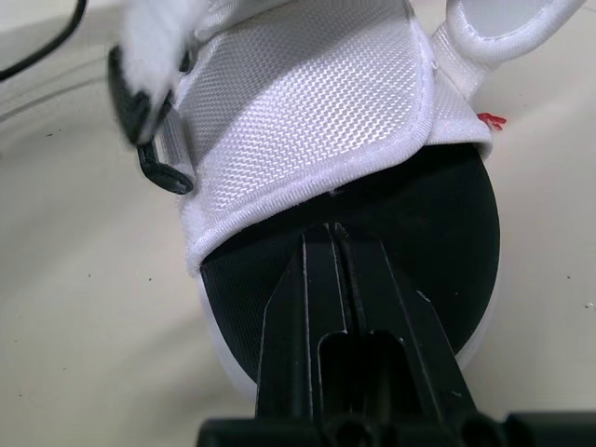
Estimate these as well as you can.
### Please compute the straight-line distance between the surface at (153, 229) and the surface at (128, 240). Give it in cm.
Somewhere around 1 cm.

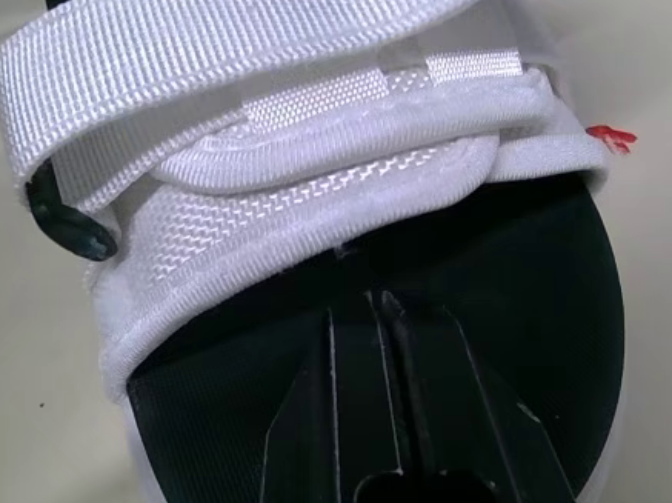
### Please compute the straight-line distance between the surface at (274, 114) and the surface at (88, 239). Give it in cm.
Somewhere around 4 cm.

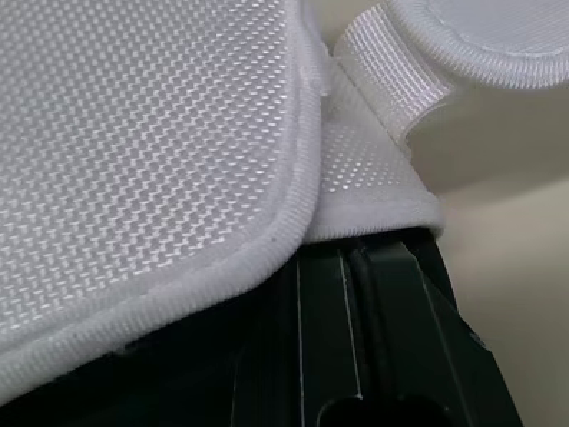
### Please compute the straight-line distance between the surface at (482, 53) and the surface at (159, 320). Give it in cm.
Somewhere around 6 cm.

